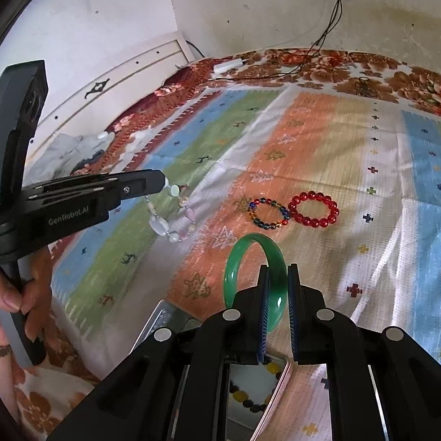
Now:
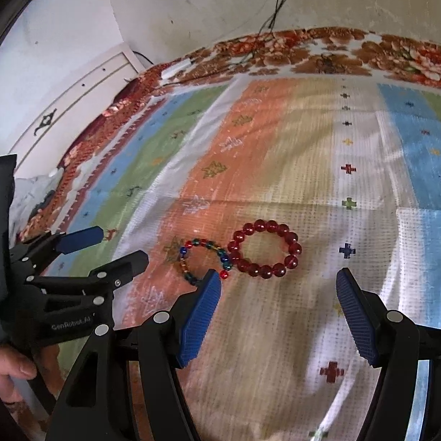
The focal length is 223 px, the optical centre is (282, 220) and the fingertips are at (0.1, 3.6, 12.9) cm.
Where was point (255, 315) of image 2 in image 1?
[304, 250]
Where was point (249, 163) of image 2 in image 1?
[301, 155]
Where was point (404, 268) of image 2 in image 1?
[403, 234]
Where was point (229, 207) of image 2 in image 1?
[288, 181]
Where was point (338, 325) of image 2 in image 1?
[359, 260]
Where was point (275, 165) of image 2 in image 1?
[322, 160]
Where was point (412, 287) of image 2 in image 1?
[408, 247]
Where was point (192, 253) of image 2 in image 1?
[259, 207]
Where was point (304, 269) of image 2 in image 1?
[339, 225]
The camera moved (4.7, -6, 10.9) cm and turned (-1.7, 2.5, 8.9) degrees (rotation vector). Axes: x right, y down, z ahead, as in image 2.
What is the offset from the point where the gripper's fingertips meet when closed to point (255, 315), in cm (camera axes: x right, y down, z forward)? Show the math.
In image 1: (304, 250)
Lens distortion: too large to triangulate
Depth by eye: about 18.9 cm
Right of the camera: about -2.5 cm
Down from the camera: about 8.7 cm
Offset = (right, down, depth) - fingertips = (-2.5, 8.7, 18.9) - (0.1, 3.6, 12.9) = (-2.6, 5.1, 6.0) cm
Would the fingertips close on that exact spot? no
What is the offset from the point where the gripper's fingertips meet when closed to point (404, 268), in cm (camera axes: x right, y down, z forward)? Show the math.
In image 1: (403, 234)
Lens distortion: too large to triangulate
Depth by eye: about 18.7 cm
Right of the camera: about 11.7 cm
Down from the camera: about 4.7 cm
Offset = (right, down, depth) - fingertips = (11.7, 4.7, 18.7) - (0.1, 3.6, 12.9) = (11.6, 1.1, 5.8) cm
Would the fingertips close on that exact spot? no
